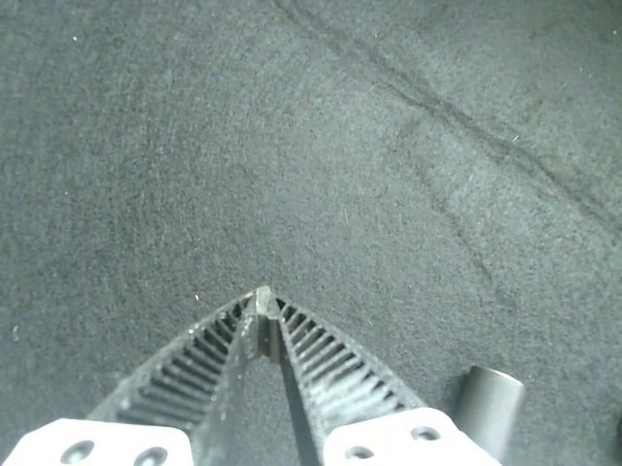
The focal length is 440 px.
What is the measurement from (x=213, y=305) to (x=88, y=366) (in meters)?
0.044

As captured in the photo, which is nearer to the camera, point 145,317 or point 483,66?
point 145,317

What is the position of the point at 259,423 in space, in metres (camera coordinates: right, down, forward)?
(-0.014, 0.064, 0.143)

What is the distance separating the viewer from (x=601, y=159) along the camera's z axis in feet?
0.590

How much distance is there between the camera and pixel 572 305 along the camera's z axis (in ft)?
0.531

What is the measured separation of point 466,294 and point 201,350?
0.336 feet

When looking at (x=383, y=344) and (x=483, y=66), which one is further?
(x=483, y=66)

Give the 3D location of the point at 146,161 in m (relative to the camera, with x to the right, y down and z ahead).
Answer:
(-0.059, -0.024, 0.166)

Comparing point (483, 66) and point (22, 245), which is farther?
point (483, 66)

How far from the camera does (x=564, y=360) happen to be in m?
0.156

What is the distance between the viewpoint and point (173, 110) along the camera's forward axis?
0.568ft

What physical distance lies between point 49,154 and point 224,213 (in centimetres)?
6.9

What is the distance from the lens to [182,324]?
151 mm

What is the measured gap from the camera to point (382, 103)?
18.0cm

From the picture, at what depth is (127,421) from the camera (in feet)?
0.256

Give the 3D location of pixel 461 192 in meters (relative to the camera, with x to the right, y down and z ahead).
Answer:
(0.061, -0.013, 0.172)

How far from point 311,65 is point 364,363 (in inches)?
5.16

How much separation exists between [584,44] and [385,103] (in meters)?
0.098

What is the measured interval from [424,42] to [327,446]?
171mm

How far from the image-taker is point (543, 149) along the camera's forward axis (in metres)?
0.179

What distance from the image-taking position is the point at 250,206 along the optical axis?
0.164m
